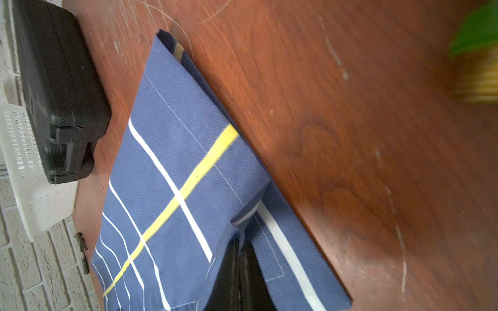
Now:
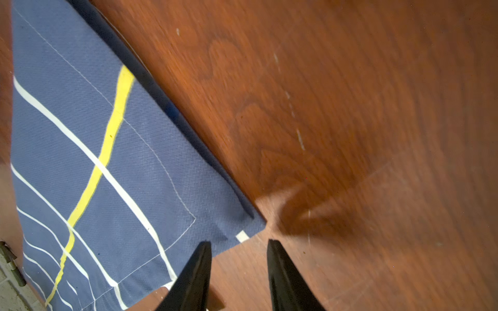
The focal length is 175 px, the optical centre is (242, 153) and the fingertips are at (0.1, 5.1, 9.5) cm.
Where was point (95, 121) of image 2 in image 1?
[185, 161]
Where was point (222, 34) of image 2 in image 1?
[318, 122]
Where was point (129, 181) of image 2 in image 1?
[202, 217]
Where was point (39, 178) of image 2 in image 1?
[125, 195]
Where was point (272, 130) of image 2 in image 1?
[364, 218]
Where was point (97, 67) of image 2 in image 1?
[201, 122]
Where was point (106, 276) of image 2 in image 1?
[163, 297]
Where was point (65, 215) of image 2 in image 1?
[141, 230]
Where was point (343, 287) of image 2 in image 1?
out of view
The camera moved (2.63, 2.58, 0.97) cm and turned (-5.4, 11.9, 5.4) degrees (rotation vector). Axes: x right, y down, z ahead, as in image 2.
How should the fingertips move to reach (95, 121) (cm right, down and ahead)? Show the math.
Match in image 1: (185, 161)
Lens distortion: small
Without the rotation = (185, 161) rotated by (5.4, -11.9, -5.4) degrees = (142, 152)
Disparity in x = 142 - 95 = 47 px
Pixels from centre = 142 - 242 = -100 px
Depth = (focal length * move right - pixels from centre * move ahead) / disparity = (175 * 2.63 - (-100) * 0.97) / 47 = (460.25 - (-97)) / 47 = 557.25 / 47 = 11.9 cm
Right of the camera ~ -10.0 cm
Down from the camera ~ -2.0 cm
Offset = (right, down, depth) - fingertips = (-10.0, -2.0, 11.9) - (0.1, 5.1, 9.5) = (-10.1, -7.1, 2.4) cm
Would the fingertips close on that exact spot? no
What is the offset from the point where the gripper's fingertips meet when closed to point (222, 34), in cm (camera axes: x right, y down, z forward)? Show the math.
Match in image 1: (318, 122)
Lens distortion: small
Without the rotation = (318, 122) rotated by (5.4, -11.9, -5.4) degrees = (275, 102)
Disparity in y = 102 - 34 = 68 px
Pixels from centre = 102 - 153 = -51 px
Depth = (focal length * move down - pixels from centre * move ahead) / disparity = (175 * 2.58 - (-51) * 0.97) / 68 = (451.5 - (-49.47)) / 68 = 500.97 / 68 = 7.4 cm
Right of the camera ~ -0.8 cm
Down from the camera ~ -4.7 cm
Offset = (right, down, depth) - fingertips = (-0.8, -4.7, 7.4) - (0.1, 5.1, 9.5) = (-0.9, -9.8, -2.1) cm
Would the fingertips close on that exact spot? no
